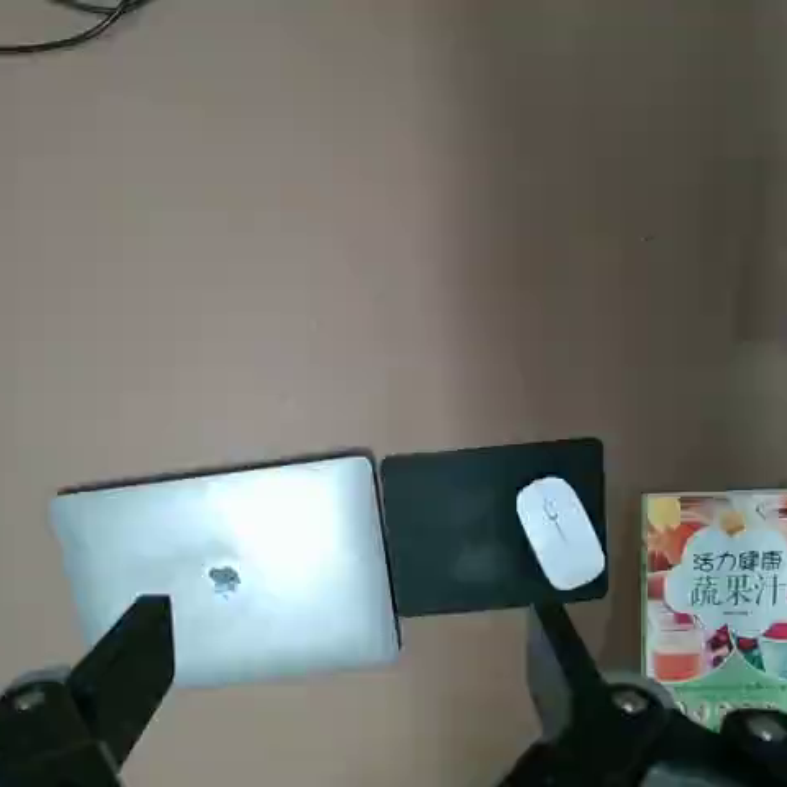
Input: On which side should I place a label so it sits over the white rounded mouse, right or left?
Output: Right
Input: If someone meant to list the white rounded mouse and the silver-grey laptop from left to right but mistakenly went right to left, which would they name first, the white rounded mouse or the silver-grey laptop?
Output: The white rounded mouse
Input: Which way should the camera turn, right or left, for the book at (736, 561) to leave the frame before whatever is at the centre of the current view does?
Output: Left
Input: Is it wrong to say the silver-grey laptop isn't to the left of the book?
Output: Yes
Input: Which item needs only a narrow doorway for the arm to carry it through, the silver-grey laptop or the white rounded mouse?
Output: The white rounded mouse
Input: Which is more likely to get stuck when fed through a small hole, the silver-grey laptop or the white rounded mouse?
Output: The silver-grey laptop
